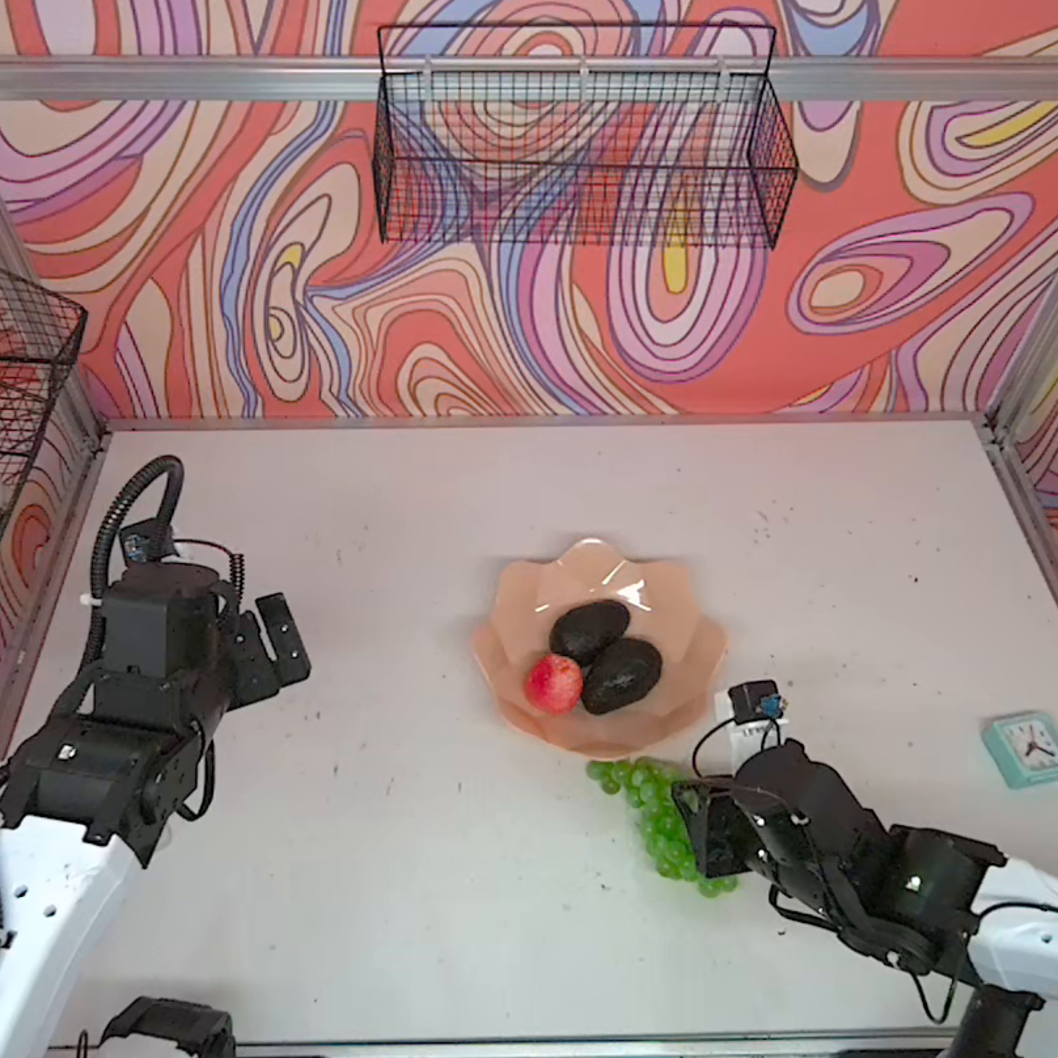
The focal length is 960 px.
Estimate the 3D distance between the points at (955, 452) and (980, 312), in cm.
18.1
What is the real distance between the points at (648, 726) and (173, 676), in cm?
52.2
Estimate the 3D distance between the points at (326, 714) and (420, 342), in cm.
47.6
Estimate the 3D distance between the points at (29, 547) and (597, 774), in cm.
71.6
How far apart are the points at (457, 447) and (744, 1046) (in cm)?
74.9
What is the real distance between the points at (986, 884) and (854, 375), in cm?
79.4
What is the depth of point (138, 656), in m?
0.549
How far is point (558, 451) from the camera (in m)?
1.257
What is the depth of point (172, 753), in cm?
53.0
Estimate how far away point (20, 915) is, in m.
0.455
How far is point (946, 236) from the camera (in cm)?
108.6
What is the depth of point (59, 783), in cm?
49.9
